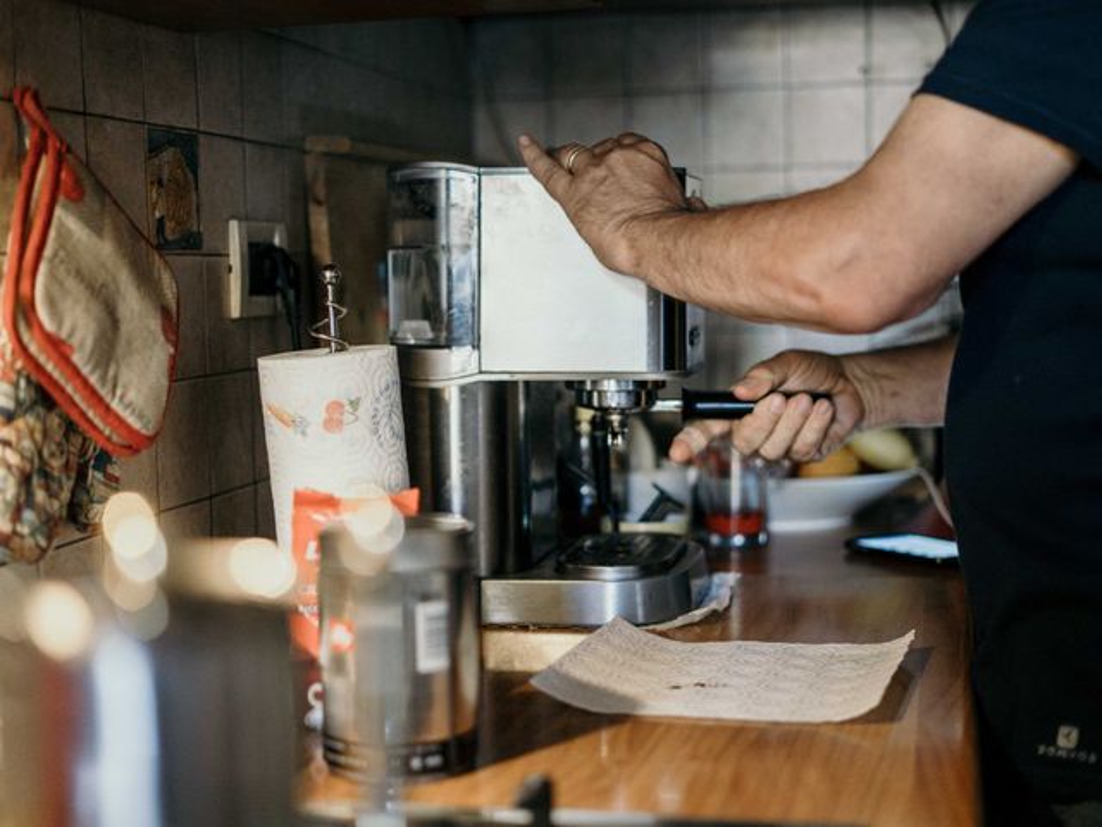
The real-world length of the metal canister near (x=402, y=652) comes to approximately 0.15 m.
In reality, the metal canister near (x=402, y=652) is 0.09 m wide.
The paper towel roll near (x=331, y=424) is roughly 0.10 m across.
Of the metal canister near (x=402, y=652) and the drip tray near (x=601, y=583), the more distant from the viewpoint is the drip tray.
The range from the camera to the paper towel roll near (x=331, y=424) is 1.48 m.
